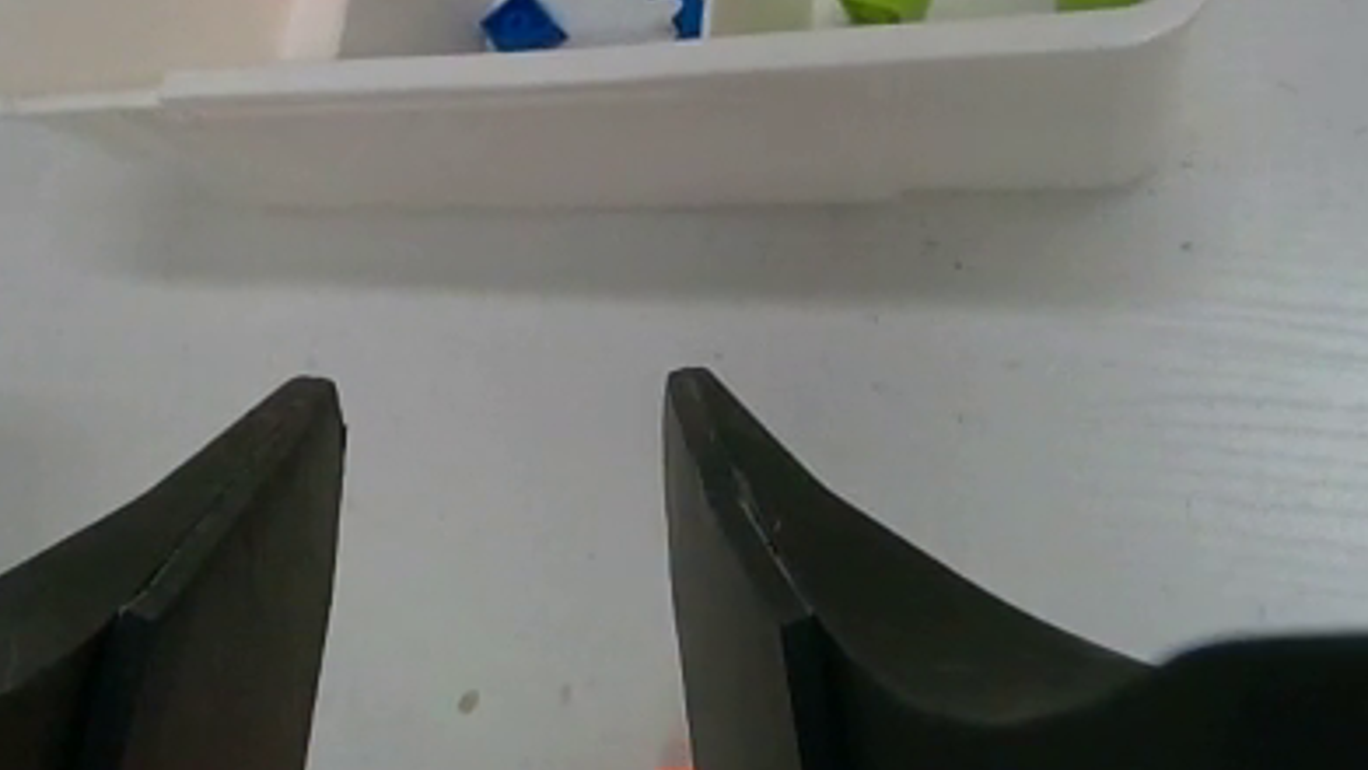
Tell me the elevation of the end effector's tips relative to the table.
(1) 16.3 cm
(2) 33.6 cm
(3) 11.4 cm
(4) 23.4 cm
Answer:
(1) 16.3 cm
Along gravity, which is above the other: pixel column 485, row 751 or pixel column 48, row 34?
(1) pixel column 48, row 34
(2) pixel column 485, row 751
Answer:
(1) pixel column 48, row 34
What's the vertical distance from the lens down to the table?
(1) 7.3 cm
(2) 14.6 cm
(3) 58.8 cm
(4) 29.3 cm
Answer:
(4) 29.3 cm
